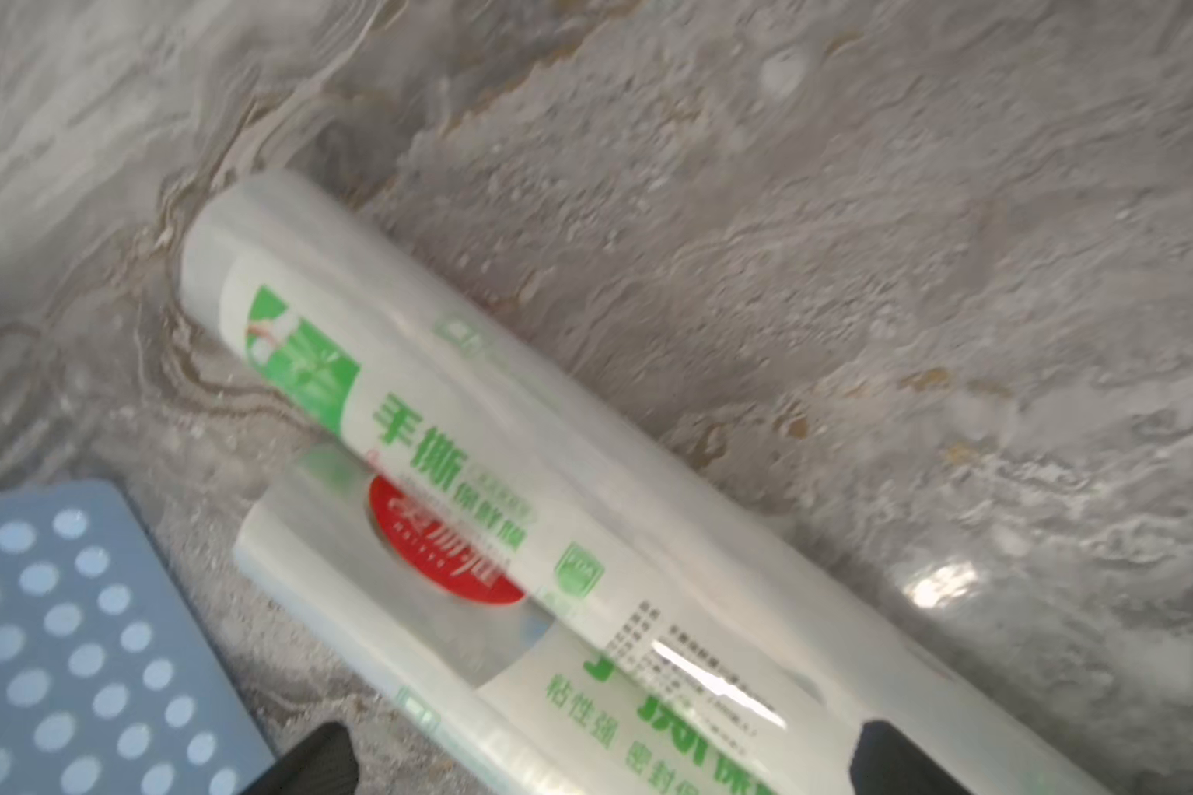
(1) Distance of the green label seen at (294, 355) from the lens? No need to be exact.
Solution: The camera is 0.14 m from the green label seen at (294, 355).
